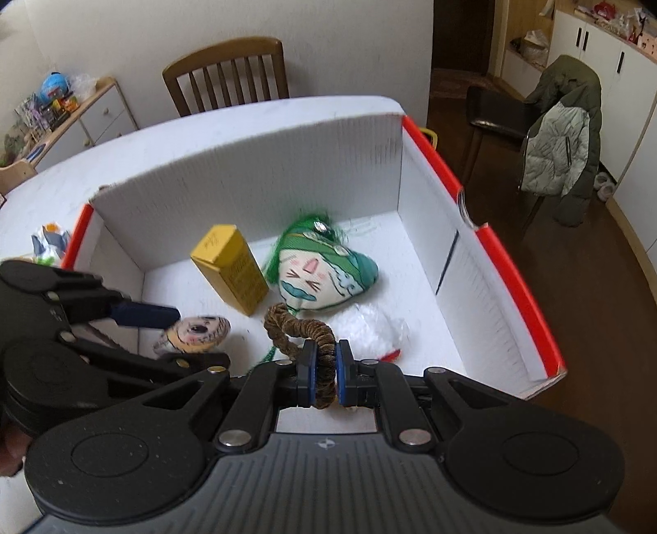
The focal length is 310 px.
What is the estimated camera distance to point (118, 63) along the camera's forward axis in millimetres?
821

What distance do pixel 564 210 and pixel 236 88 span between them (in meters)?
1.300

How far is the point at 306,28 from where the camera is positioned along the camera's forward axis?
0.845 metres

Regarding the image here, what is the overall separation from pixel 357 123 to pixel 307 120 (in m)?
0.242

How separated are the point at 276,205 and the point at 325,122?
0.087 metres

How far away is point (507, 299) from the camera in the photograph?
133 mm

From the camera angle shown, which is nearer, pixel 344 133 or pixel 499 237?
pixel 344 133

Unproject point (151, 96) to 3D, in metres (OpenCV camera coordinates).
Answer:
(-0.743, -0.755, 0.990)

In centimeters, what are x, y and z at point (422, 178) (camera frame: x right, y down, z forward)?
(7.0, -7.0, 20.8)

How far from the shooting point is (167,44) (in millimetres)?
815

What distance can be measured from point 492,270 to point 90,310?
232mm

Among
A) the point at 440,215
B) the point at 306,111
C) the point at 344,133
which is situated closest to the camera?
the point at 440,215

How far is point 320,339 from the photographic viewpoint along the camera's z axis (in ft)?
0.469

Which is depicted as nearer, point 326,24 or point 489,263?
point 489,263

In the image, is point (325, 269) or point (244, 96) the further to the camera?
point (244, 96)

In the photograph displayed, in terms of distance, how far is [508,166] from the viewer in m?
1.442

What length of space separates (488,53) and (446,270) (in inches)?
121.09

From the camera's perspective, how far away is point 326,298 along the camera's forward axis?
0.221 meters

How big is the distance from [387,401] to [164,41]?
133.9 centimetres

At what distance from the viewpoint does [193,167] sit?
0.702 ft

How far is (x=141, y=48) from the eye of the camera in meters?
0.797

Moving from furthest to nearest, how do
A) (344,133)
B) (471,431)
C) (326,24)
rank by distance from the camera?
(326,24) > (344,133) > (471,431)

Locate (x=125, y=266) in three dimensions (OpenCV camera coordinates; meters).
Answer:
(-0.195, -0.007, 0.253)
